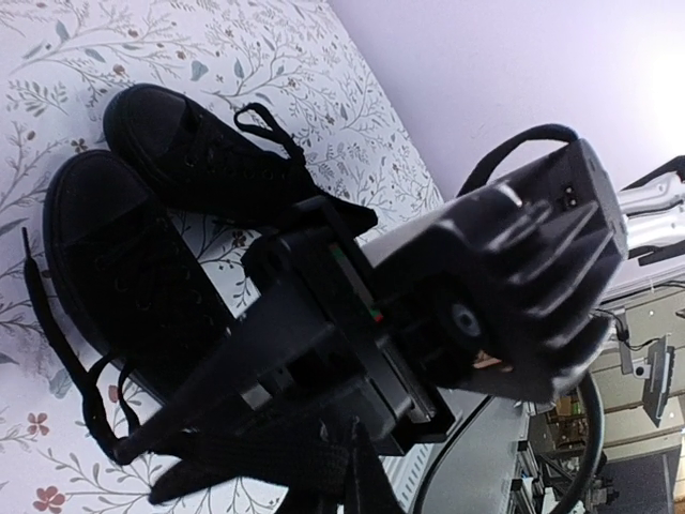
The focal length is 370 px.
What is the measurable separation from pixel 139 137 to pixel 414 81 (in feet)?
2.03

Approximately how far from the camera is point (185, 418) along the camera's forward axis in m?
0.09

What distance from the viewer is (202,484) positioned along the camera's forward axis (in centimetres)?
8.5

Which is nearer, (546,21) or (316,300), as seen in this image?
(316,300)

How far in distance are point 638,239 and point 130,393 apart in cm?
40.1

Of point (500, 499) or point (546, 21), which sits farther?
point (500, 499)

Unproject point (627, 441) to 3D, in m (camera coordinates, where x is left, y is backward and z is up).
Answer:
(-3.865, -3.367, -2.539)

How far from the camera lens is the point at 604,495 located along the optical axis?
2.19m

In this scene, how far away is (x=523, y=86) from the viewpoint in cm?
59.4

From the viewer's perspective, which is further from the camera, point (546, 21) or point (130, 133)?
point (546, 21)

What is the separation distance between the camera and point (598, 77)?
515 mm

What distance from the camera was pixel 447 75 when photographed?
650 mm

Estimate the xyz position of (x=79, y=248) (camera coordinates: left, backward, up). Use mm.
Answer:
(143, -167, 2)

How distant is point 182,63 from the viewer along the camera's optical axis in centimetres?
30.4

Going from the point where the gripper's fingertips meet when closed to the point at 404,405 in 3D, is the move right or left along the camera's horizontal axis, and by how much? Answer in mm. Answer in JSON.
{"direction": "right", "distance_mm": 21}

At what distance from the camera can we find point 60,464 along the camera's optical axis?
0.468 ft

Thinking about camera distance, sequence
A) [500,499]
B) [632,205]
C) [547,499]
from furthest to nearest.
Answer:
[547,499]
[500,499]
[632,205]

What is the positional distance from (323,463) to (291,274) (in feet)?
0.18

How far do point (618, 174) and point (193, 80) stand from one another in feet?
2.46

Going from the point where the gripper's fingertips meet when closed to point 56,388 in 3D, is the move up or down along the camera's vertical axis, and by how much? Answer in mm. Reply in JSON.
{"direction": "down", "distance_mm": 28}

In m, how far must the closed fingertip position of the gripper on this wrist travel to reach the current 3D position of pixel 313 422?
0.009

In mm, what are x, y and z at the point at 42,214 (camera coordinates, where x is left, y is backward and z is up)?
(190, -179, 24)

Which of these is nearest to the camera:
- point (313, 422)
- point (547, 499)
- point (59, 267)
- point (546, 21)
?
point (313, 422)

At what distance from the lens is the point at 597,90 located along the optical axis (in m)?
0.53

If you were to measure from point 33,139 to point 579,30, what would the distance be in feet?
2.62

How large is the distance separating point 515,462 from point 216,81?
0.91m

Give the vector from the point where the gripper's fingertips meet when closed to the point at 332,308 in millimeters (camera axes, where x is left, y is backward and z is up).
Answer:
(2, -17, 34)
